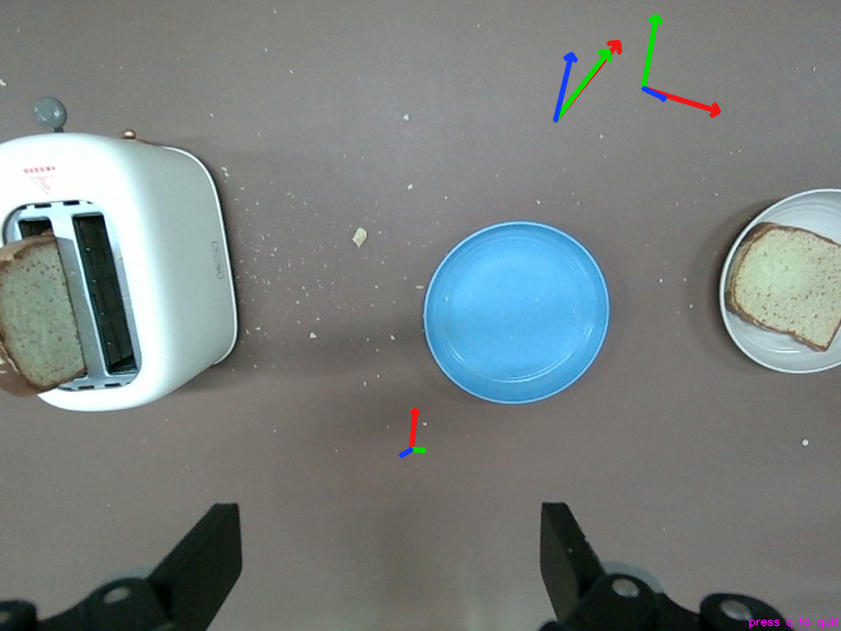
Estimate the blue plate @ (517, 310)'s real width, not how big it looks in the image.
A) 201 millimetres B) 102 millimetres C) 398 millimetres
A

